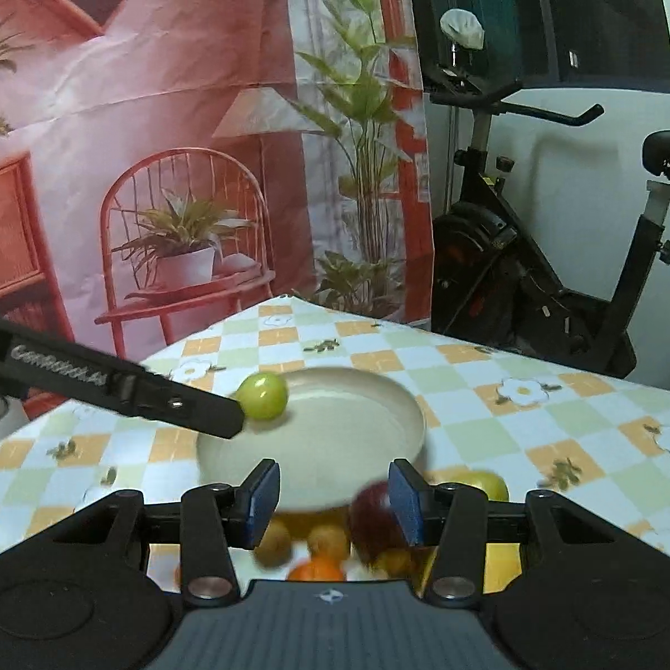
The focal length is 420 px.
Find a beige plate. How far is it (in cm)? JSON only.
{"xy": [348, 422], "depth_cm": 36.8}
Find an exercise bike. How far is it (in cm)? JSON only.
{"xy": [499, 294], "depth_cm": 111.8}
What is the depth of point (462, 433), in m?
0.349
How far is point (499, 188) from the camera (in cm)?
101.7
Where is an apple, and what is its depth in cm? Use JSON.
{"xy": [261, 394], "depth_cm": 35.9}
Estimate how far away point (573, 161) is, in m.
1.000
